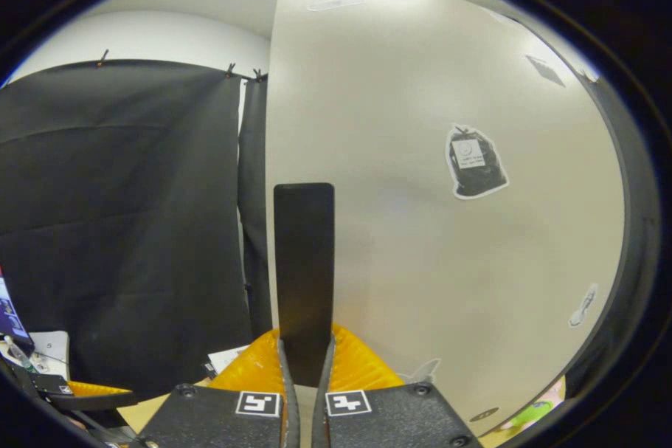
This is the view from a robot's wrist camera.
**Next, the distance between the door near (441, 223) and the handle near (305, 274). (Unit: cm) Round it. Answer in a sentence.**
The segment joining the door near (441, 223) and the handle near (305, 274) has a length of 8 centimeters.

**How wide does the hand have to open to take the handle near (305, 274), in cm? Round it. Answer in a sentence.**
The real-world width of the handle near (305, 274) is close to 3 centimeters.

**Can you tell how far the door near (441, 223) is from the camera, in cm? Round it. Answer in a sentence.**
In camera coordinates, the door near (441, 223) has a depth of 12 centimeters.

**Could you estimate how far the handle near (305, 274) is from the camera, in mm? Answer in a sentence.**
From the viewpoint of this photo, the handle near (305, 274) is 110 millimeters away.

